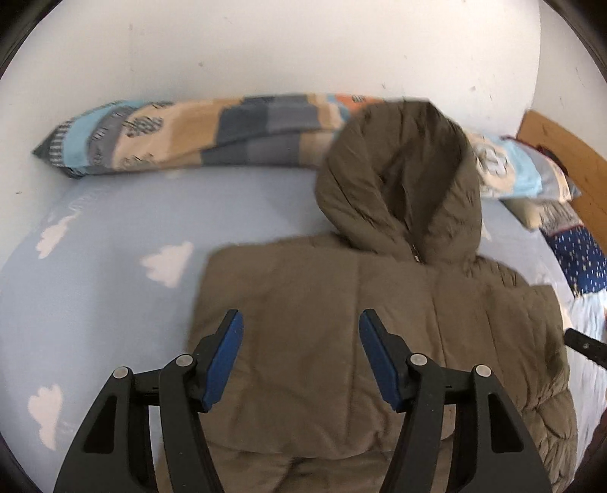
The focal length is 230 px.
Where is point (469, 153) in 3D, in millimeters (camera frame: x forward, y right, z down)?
(276, 264, -160)

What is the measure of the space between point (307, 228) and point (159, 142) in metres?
0.407

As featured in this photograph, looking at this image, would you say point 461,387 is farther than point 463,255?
No

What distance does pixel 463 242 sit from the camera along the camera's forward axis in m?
0.274

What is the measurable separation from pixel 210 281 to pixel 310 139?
1.237 feet

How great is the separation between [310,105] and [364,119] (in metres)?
0.265

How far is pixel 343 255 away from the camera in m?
0.218

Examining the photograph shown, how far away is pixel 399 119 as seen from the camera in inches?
12.24

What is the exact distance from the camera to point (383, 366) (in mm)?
78

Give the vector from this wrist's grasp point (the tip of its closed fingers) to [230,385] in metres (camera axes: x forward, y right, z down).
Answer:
(0.002, -0.047, 0.052)

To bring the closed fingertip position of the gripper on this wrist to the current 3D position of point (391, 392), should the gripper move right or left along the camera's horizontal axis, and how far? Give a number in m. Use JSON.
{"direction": "right", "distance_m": 0.031}

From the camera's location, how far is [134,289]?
24.4cm

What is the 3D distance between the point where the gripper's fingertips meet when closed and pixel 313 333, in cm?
3.4

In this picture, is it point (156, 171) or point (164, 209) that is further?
point (156, 171)

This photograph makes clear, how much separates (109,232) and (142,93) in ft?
2.698

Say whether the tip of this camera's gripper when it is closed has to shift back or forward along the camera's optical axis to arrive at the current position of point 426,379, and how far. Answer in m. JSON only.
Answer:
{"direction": "back", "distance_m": 0.070}

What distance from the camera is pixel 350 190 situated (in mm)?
286

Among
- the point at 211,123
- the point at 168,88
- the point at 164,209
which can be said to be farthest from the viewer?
the point at 168,88

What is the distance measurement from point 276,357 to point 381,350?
8.5cm

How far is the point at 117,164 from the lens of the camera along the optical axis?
0.410 m

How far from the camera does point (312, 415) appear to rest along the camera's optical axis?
11.8cm

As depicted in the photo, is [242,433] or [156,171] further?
[156,171]

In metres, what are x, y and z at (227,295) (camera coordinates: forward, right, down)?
(0.180, -0.060, 0.033)

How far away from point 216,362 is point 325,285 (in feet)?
0.408

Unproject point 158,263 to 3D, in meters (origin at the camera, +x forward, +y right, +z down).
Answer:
(0.280, -0.198, 0.013)

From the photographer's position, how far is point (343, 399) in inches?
4.90

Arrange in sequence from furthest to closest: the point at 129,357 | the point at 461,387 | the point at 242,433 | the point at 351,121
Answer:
the point at 351,121, the point at 129,357, the point at 242,433, the point at 461,387
